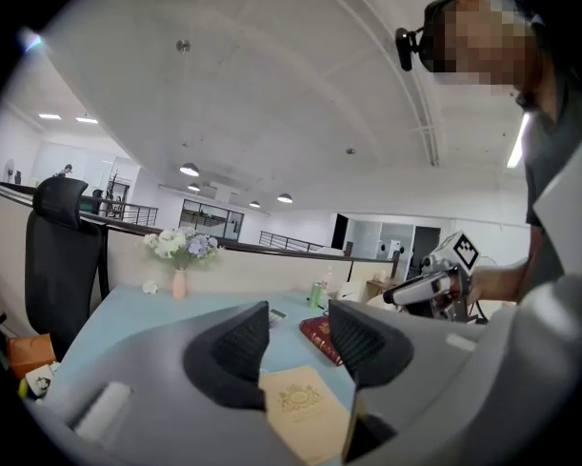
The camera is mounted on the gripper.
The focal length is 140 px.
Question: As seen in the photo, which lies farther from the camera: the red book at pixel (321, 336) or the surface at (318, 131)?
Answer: the surface at (318, 131)

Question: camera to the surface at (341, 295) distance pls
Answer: 107.8 cm

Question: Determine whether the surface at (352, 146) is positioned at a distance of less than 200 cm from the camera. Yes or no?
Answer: no

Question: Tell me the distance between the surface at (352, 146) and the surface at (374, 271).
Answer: 302.0 cm

